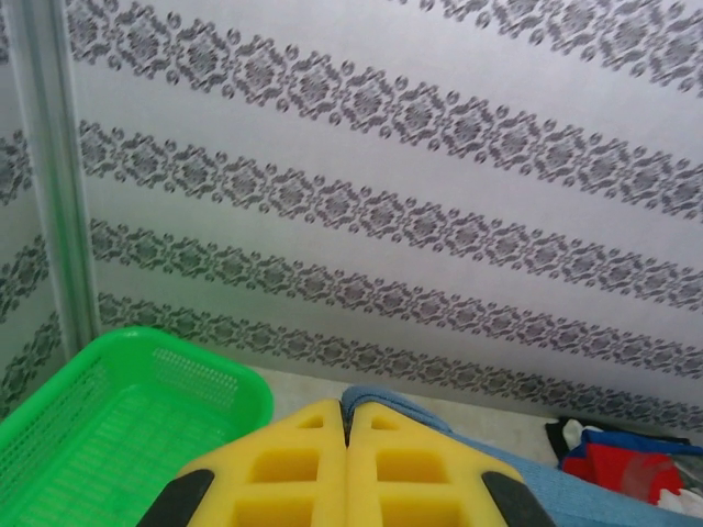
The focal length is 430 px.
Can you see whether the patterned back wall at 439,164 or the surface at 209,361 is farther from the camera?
surface at 209,361
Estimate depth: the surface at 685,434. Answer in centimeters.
84.4
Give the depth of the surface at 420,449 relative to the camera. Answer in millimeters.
71
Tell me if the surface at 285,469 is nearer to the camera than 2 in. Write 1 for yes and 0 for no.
0
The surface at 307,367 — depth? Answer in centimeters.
74.0
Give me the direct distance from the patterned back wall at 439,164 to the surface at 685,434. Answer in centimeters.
79.0
